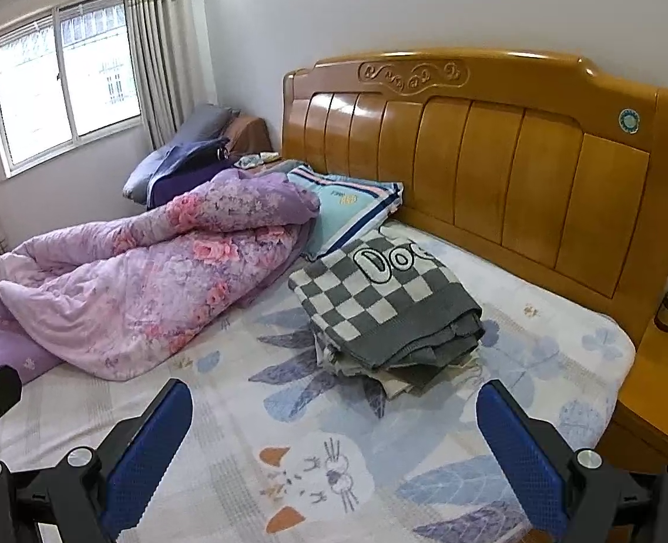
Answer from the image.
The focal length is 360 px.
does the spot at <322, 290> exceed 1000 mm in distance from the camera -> Nope.
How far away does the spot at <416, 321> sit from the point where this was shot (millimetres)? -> About 690 mm.
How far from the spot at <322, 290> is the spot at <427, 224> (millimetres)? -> About 544 mm.
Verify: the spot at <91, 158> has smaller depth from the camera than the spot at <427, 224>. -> Nope.
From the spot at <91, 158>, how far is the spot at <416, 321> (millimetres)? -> About 3072 mm.
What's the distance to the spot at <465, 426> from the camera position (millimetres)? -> About 591 mm.
